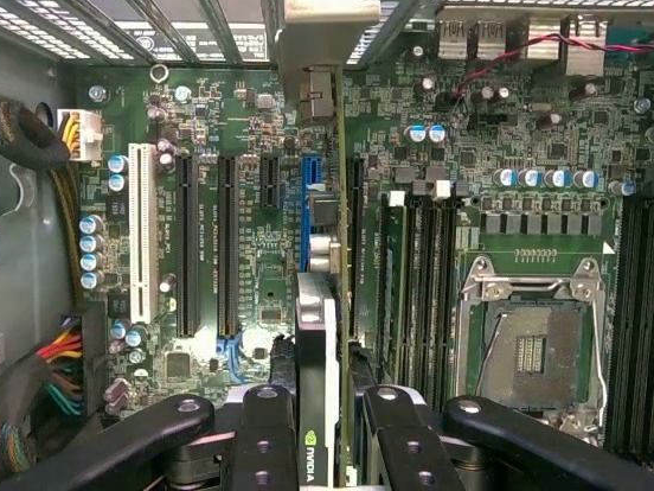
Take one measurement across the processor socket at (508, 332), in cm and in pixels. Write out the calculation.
Actual size ≈ 7.3 cm
Endpoints: (457, 331), (594, 335)
Size in pixels = √((594 − 457)² + (335 − 331)²) = 137 px
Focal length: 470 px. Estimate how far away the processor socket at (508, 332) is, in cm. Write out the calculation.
Depth = focal length × actual size ÷ size in pixels = 470 × 7.3 ÷ 137 = 25.0 cm
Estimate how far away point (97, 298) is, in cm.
23.4
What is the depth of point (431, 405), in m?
0.24
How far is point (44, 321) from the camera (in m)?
0.21
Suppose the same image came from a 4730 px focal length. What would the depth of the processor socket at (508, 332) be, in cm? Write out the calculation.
Depth = focal length × actual size ÷ size in pixels = 4730 × 7.3 ÷ 137 = 252.0 cm
